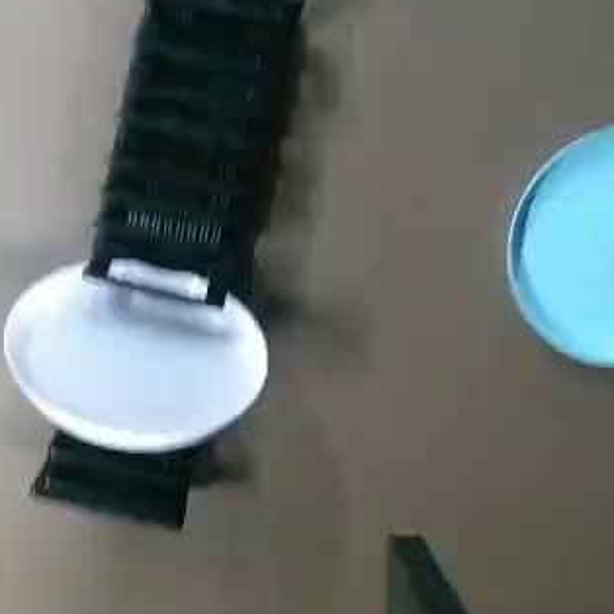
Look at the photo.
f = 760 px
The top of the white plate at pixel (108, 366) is 0.16 meters above the work surface.
